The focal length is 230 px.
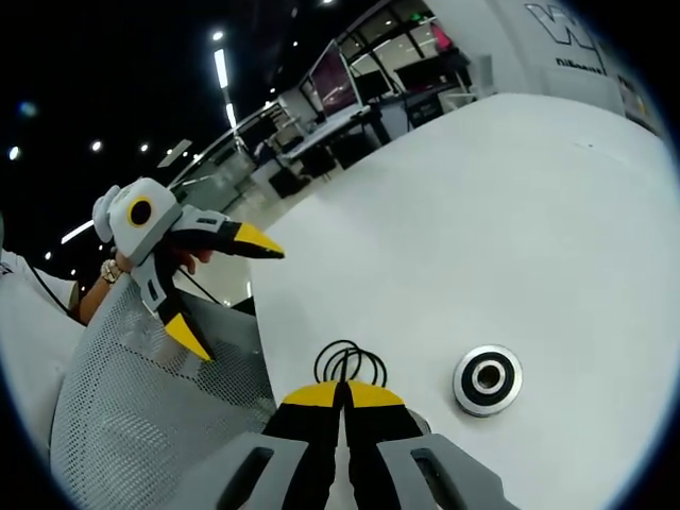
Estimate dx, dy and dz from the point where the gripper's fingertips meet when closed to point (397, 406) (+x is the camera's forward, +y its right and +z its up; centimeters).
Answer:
(-5.2, 1.7, 0.9)

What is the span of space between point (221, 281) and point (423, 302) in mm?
2715

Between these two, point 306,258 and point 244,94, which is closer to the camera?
point 306,258

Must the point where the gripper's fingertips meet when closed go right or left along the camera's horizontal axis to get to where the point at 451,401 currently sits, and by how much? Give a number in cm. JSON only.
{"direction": "right", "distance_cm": 6.3}

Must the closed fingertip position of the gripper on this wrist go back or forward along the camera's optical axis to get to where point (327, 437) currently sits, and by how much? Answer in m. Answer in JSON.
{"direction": "back", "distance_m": 0.067}

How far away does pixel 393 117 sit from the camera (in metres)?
1.61

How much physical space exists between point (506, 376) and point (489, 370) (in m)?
0.01

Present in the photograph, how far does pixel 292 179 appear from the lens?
334.6 centimetres

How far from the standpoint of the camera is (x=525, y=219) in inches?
6.45

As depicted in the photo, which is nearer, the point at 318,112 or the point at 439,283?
the point at 439,283

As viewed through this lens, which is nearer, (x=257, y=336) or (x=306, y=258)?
(x=257, y=336)

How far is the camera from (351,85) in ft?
1.46

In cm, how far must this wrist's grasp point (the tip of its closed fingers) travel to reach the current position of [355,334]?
5.9

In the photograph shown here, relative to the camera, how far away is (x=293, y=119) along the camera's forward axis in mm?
3300

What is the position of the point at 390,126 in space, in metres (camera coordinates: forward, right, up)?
(1.690, 0.425, 1.281)

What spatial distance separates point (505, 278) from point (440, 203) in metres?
0.14

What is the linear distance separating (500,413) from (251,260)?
1.424ft

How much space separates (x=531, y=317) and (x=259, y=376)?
10.33 inches

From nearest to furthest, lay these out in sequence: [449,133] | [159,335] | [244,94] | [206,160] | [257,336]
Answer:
[159,335], [257,336], [449,133], [244,94], [206,160]

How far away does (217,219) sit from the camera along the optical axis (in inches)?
7.51

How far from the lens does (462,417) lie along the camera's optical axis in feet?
0.32

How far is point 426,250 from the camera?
20.8 cm

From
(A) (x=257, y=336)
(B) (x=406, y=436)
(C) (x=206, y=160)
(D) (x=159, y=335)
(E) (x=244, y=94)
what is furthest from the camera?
(C) (x=206, y=160)

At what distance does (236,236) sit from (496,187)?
0.29 meters

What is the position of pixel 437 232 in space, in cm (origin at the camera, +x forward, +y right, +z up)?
(21.7, 9.8, 3.9)

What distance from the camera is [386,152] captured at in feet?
1.56

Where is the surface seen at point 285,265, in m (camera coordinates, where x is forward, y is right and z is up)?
(0.327, -0.086, 0.007)
